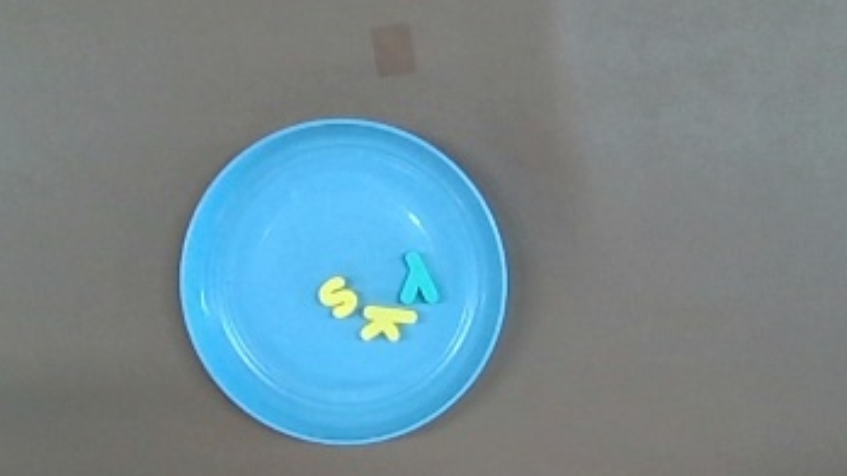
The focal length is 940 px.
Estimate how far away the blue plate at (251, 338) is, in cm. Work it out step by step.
Real span ≈ 19.9 cm
Edges: (180, 282), (508, 282)
Apparent span = 508 − 180 = 328 px
Depth = focal length × real span / apparent span = 940 × 19.9 / 328 = 57.0 cm
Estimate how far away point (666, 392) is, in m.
0.602
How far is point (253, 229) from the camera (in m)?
0.582
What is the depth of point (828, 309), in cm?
59.3
